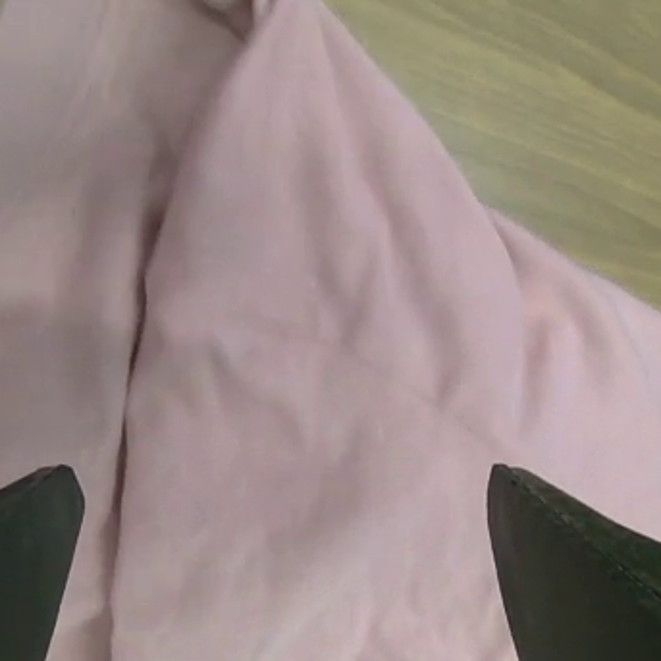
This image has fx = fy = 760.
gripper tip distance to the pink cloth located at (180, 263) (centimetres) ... 9.6
